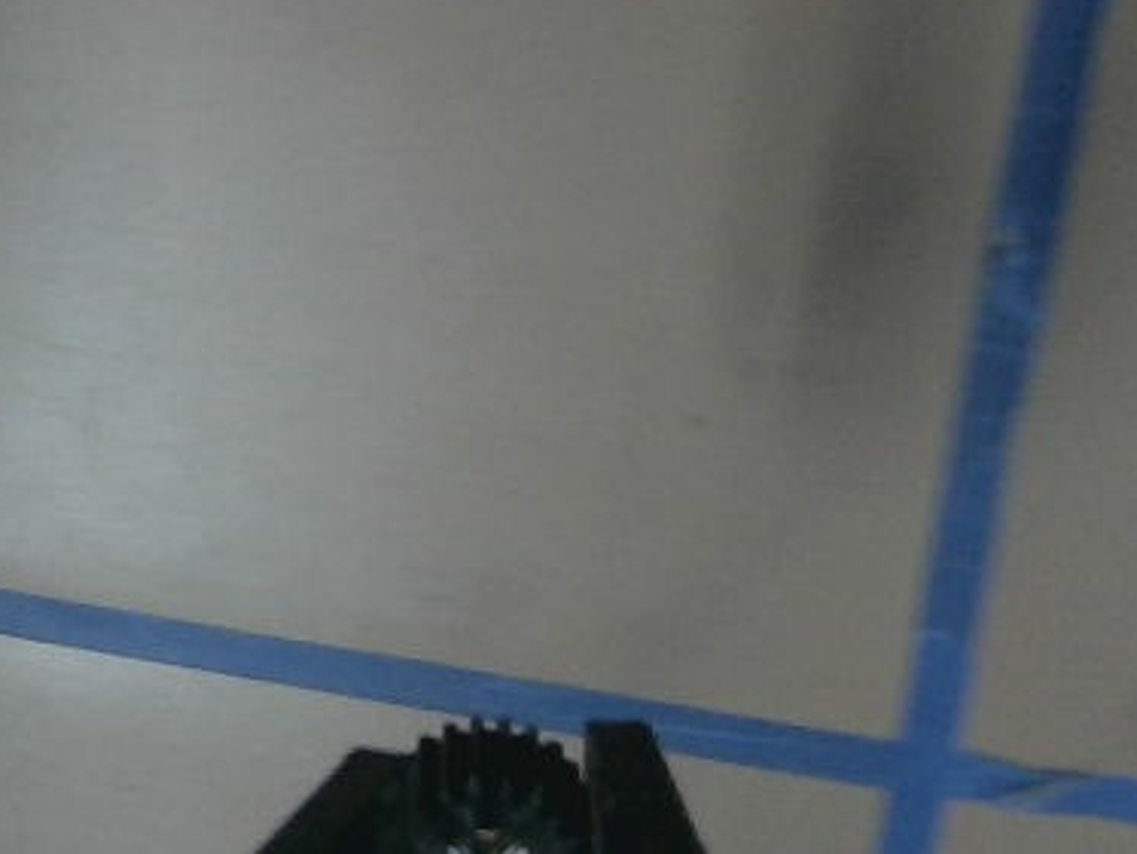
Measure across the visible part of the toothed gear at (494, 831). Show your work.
Real size ≈ 1.5 cm
Endpoints: (419, 831), (586, 831)
Apparent size = 586 − 419 = 167 px
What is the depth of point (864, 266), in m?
0.218
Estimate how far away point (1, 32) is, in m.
0.232
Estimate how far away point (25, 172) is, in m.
0.239
